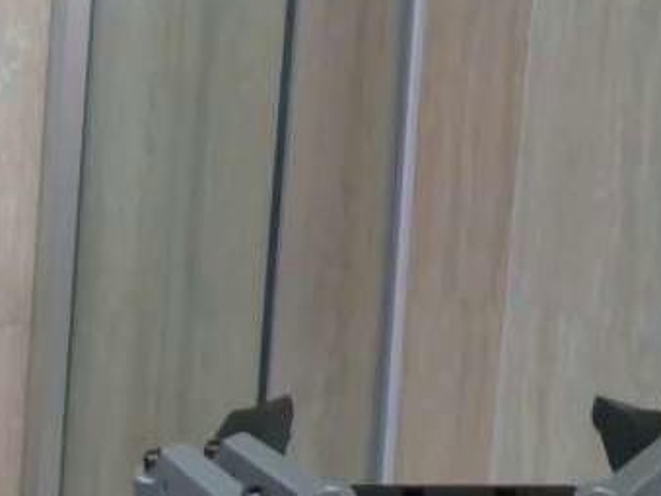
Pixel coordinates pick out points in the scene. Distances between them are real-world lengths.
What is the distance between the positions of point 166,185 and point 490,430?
0.96 meters

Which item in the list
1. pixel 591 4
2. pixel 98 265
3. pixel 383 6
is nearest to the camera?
pixel 383 6

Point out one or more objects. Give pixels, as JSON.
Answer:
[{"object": "glass screen", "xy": [214, 121]}]

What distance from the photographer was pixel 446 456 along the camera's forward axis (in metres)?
1.25

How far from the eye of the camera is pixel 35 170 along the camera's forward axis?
0.74 metres

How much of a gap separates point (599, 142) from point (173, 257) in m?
0.88

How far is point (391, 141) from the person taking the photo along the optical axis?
1.287 feet

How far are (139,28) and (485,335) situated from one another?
2.870ft

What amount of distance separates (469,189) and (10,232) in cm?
78.8

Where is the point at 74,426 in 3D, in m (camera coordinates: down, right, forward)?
(0.140, -0.265, 0.715)

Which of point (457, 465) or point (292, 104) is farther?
point (457, 465)

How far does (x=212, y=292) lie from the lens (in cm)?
50.4

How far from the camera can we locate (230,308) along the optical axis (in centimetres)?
48.3

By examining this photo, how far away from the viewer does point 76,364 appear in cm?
71.7

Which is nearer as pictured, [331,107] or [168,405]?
[331,107]

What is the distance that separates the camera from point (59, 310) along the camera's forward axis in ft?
2.42

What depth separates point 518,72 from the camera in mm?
1270

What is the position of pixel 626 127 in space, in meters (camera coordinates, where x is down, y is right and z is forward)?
(-0.165, 0.541, 1.093)
